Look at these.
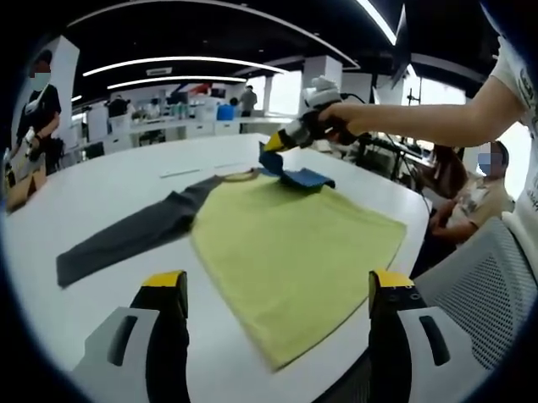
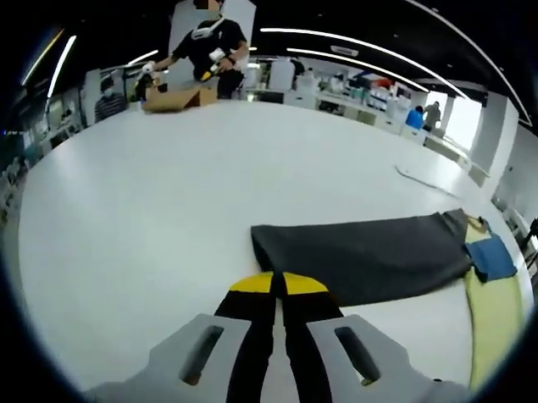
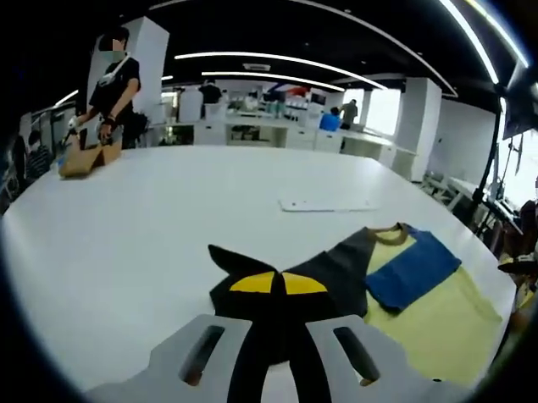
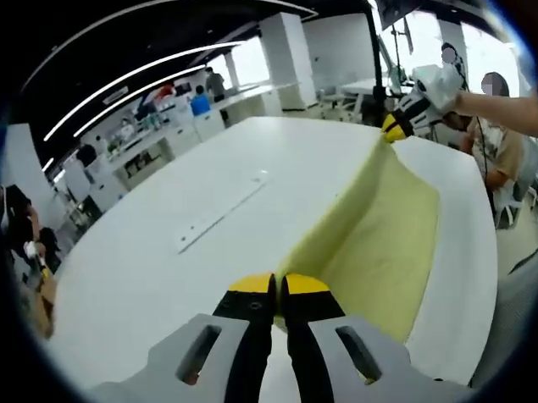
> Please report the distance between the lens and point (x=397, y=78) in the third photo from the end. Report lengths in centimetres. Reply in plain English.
372.1 centimeters or so.
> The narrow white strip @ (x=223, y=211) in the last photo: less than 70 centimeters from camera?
Yes
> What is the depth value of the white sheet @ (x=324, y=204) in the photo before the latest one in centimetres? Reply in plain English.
It's roughly 44.3 centimeters from the lens.
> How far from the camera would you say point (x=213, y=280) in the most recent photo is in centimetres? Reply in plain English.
Maybe 26.1 centimeters.
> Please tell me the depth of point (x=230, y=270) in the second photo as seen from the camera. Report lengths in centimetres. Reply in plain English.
14.5 centimeters, roughly.
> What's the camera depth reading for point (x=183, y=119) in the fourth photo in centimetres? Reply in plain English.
Close to 192.6 centimeters.
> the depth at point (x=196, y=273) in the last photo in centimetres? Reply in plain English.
That's 27.7 centimeters.
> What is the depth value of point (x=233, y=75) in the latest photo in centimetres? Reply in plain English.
I'd estimate 475.1 centimeters.
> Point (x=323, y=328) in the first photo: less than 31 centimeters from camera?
Yes
